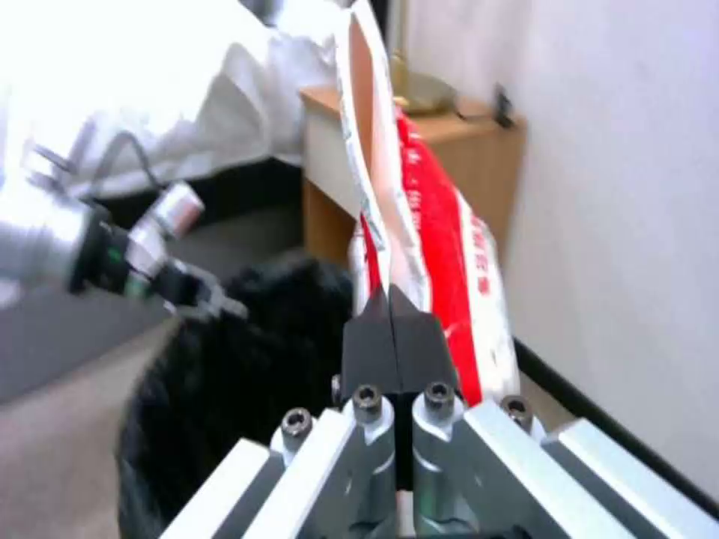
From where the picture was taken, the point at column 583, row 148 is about sixty-eight centimetres away.
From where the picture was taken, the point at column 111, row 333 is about eighty-six centimetres away.
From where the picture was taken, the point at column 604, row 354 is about seventy-two centimetres away.
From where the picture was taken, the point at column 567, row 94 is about sixty-nine centimetres away.
